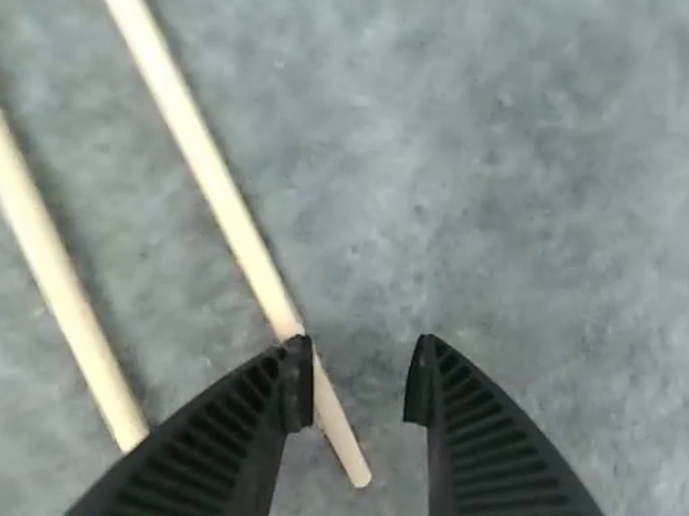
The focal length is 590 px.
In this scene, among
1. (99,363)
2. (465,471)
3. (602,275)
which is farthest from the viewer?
(602,275)

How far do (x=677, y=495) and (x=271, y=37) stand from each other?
0.503 ft

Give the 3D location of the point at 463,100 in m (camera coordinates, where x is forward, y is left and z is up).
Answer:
(0.124, -0.025, 0.033)

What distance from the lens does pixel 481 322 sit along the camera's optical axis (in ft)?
0.436

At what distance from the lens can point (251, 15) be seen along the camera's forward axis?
0.110 meters

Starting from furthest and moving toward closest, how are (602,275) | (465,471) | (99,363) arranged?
(602,275) > (99,363) > (465,471)

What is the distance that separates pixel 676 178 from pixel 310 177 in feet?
0.291

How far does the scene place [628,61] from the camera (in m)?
0.132

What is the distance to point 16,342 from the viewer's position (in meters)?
0.109

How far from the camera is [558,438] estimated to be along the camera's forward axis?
0.472 feet

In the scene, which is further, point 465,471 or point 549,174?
point 549,174

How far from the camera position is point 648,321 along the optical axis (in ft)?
0.476

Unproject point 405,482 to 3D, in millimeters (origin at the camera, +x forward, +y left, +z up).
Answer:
(135, -14, -51)

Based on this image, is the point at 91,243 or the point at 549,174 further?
the point at 549,174

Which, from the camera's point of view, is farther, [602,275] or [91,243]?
[602,275]

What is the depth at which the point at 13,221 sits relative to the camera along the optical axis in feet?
0.343

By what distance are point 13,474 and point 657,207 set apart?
0.487ft

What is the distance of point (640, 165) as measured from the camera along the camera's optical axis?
0.137 m

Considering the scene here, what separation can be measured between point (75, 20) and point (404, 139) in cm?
6.3

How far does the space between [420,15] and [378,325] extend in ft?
0.209

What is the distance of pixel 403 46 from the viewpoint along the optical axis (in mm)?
119

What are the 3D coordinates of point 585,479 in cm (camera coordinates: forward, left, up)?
(14.8, -6.1, -5.6)

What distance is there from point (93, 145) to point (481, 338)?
88mm
